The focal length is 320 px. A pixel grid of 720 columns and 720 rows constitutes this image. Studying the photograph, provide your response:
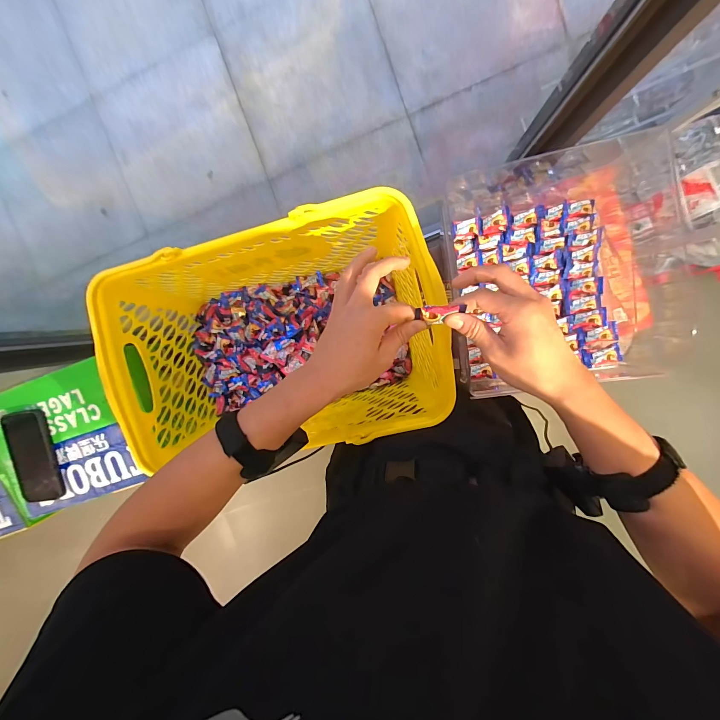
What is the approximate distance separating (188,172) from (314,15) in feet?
2.457

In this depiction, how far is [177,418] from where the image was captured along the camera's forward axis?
0.546 meters

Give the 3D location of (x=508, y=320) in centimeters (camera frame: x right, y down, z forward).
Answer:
(13.1, -3.4, 28.6)

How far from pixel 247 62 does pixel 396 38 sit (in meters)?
0.572

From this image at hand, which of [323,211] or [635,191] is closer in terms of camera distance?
[323,211]

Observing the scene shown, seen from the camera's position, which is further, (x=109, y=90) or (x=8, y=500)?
(x=109, y=90)

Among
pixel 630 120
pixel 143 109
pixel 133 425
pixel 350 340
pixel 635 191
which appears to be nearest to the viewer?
pixel 350 340

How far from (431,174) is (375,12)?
59.0 centimetres

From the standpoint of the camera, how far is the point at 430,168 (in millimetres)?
1236

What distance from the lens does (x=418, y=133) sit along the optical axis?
1218 mm

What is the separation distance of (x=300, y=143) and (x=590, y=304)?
123.6cm

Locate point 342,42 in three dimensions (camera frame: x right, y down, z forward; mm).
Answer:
(-64, -1175, 1200)

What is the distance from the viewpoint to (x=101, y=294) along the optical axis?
0.455 metres

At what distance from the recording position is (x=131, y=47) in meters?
1.304

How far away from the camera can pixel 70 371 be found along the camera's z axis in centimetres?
52.0

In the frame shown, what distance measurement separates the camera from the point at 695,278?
4.239ft

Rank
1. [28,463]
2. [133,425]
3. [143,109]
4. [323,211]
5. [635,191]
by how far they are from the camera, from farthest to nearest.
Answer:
1. [143,109]
2. [635,191]
3. [28,463]
4. [133,425]
5. [323,211]

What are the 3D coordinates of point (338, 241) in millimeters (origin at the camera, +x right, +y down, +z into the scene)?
(-33, -185, 505)

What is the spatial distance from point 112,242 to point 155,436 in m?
1.309

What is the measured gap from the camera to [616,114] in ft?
3.332

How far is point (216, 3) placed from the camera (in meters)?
1.243

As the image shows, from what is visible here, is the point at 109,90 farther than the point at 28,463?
Yes

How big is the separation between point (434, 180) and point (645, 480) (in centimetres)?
125.0
